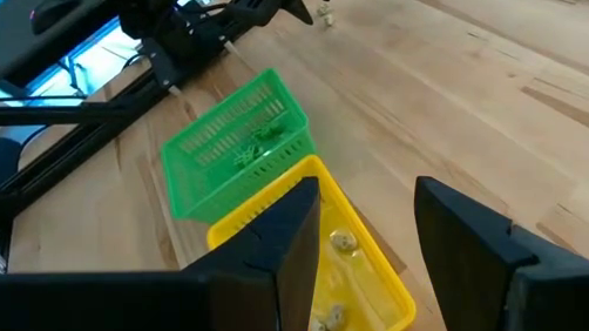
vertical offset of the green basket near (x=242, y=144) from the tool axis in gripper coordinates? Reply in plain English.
It's 0.118 m down.
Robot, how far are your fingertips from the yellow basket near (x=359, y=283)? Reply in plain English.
Something like 0.213 m.
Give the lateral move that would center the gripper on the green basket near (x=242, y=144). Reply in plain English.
0.121 m left, approximately.
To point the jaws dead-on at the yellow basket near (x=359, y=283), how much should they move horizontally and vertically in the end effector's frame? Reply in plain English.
You'd move 0.006 m right and 0.163 m down.
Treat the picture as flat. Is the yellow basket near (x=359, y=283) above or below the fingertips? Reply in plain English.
In the picture, the yellow basket near (x=359, y=283) is below the fingertips.
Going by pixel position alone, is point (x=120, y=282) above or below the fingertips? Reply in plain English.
In the image, point (x=120, y=282) is below the fingertips.
